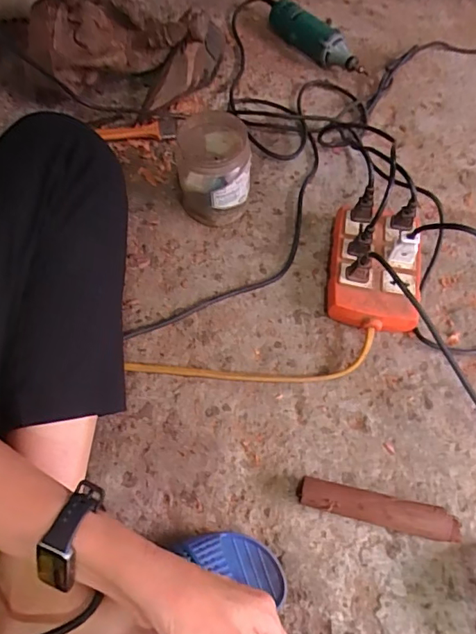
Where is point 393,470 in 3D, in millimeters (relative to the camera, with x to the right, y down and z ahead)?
(164, 162, 517)

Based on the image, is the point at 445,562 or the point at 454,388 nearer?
the point at 445,562

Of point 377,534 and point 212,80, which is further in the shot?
point 212,80

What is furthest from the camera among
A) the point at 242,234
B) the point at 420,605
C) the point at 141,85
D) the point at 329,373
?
the point at 141,85

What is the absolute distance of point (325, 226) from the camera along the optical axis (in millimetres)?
670

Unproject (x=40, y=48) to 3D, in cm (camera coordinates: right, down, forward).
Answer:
(-27.7, -37.7, 68.6)

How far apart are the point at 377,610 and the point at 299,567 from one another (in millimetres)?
79

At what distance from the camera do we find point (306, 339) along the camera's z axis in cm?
58.7

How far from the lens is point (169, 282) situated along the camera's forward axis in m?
0.620

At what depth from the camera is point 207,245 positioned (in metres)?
0.651

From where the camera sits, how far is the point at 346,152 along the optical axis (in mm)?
735

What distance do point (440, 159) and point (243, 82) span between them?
0.331 metres

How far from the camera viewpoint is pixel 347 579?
46.8 cm

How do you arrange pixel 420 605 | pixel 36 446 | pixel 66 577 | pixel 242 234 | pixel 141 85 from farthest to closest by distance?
pixel 141 85 → pixel 242 234 → pixel 420 605 → pixel 36 446 → pixel 66 577

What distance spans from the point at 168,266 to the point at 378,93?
1.522 ft

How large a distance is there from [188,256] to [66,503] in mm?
374

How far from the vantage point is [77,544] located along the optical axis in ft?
1.016

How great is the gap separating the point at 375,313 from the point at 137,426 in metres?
0.298

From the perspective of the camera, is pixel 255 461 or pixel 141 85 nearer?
pixel 255 461

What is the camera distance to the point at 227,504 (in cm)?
49.7

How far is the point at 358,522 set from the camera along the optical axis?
1.604ft

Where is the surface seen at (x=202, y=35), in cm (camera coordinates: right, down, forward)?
(-5.2, -41.6, 72.3)

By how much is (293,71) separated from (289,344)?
517mm
